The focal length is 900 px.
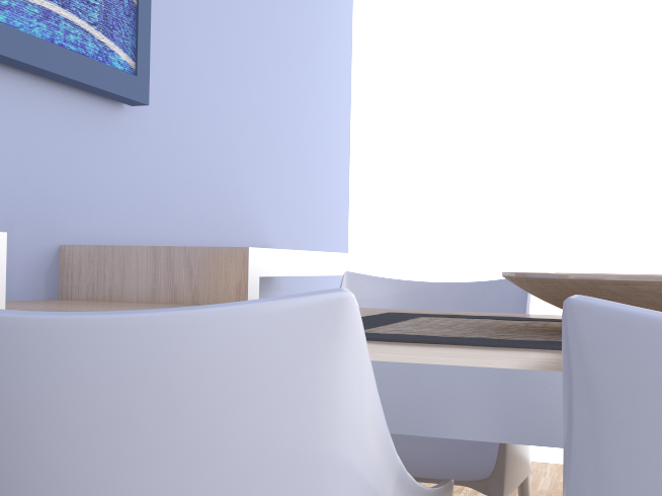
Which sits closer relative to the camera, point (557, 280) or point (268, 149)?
point (557, 280)

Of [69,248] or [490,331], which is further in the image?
[69,248]

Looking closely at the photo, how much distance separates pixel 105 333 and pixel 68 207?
4.91 ft

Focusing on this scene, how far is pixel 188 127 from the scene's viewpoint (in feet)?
8.44

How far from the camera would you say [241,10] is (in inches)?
115

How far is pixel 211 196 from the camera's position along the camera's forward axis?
2.72 m

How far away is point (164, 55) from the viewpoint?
2434mm

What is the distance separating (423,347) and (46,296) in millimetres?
1196

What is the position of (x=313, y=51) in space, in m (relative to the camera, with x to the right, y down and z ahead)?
(-0.07, -0.78, 3.58)

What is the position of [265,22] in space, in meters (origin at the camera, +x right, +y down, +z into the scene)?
(-0.23, -0.78, 3.11)

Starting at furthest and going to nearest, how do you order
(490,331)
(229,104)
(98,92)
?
1. (229,104)
2. (98,92)
3. (490,331)

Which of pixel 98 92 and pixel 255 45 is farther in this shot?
pixel 255 45

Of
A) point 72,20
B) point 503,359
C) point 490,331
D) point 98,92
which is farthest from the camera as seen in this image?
point 98,92

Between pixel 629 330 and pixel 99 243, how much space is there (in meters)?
1.77

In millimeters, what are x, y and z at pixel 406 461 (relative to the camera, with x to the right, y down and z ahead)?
(157, 445, 1878)

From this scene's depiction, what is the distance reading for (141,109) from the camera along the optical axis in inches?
91.3

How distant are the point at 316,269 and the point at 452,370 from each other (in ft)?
4.72

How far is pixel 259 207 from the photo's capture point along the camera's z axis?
3.08 m

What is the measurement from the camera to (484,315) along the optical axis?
1698 mm

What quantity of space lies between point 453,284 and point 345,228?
6.29ft

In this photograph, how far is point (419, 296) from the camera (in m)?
2.14

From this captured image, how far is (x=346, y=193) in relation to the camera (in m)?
4.03

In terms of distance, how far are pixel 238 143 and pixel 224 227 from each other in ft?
0.96
